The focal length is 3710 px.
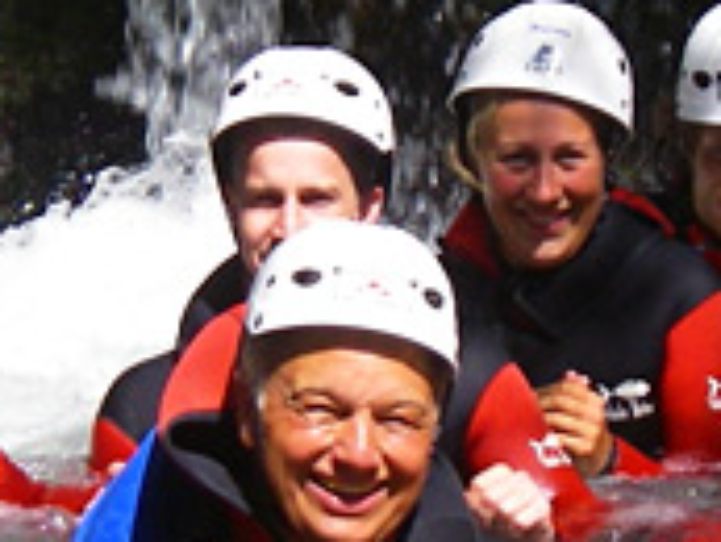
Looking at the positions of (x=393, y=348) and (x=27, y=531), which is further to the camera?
(x=27, y=531)

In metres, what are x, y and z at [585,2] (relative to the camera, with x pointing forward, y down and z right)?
(11.02, -0.80, 0.67)

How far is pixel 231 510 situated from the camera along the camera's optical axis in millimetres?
5580

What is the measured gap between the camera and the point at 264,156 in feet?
23.8

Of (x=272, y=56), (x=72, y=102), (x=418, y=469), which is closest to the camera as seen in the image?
(x=418, y=469)

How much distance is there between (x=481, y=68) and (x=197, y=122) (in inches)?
141

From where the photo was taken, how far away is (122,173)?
11786mm

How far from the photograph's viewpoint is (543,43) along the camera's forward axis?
8.09 metres

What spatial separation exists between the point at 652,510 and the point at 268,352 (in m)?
2.31

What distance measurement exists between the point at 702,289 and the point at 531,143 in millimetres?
490

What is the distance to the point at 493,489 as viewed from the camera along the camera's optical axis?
22.6 feet

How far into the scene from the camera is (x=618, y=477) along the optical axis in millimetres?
7910

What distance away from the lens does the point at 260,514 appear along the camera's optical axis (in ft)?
18.2

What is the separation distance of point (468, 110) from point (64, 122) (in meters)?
3.85

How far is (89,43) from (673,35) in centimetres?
202

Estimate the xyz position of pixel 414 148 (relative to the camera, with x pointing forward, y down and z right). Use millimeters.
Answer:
(11377, -377, 166)

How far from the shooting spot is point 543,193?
7999 mm

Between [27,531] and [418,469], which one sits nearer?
[418,469]

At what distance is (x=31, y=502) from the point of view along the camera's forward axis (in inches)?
307

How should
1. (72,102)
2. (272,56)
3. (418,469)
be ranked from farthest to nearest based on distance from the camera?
(72,102), (272,56), (418,469)

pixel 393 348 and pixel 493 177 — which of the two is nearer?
pixel 393 348

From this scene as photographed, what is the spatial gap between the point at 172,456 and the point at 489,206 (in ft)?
8.91

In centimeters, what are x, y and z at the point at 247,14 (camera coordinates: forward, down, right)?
(1144, -79, -35)
